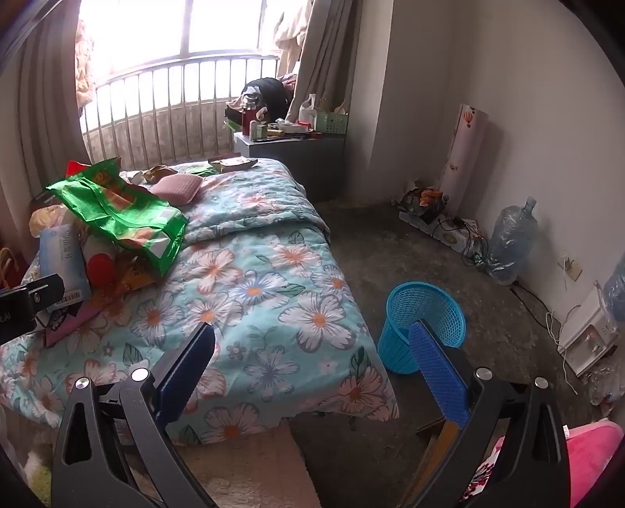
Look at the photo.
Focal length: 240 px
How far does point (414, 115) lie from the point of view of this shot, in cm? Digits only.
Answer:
119.4
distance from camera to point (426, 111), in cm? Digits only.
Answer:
120.5
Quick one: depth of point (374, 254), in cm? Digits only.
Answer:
113.7
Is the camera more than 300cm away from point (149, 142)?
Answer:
no
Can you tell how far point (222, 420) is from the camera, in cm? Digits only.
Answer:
16.7
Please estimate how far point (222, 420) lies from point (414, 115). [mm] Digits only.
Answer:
1617
